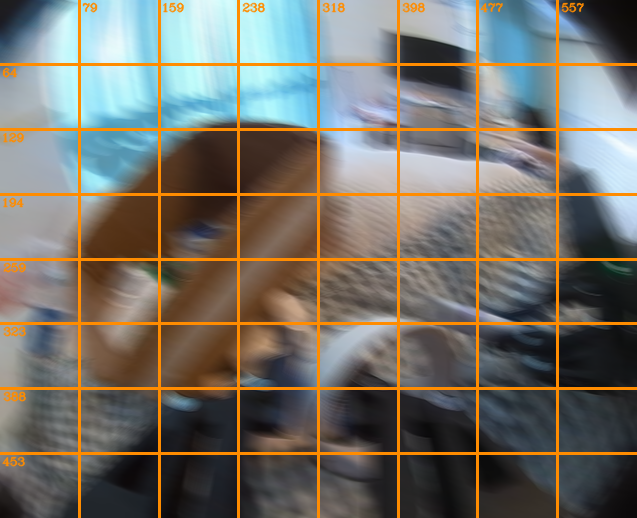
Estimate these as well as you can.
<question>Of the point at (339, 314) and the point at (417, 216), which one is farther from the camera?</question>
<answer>The point at (417, 216)</answer>
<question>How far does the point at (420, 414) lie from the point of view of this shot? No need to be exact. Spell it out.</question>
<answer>Six centimetres</answer>
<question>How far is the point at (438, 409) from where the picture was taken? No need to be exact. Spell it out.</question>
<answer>Six centimetres</answer>
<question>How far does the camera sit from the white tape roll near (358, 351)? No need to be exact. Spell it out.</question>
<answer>Eight centimetres</answer>
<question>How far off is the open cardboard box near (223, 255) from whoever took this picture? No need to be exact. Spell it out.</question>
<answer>Fifteen centimetres</answer>
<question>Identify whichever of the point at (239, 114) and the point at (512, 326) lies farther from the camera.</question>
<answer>The point at (239, 114)</answer>
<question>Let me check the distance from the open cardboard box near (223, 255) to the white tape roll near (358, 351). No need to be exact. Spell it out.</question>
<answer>Eleven centimetres</answer>
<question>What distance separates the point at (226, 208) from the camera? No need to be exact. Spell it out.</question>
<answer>Thirty-seven centimetres</answer>
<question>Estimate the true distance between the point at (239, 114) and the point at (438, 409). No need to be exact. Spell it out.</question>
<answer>Two hundred thirty-two centimetres</answer>
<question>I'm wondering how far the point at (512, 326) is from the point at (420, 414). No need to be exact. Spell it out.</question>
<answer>Sixteen centimetres</answer>
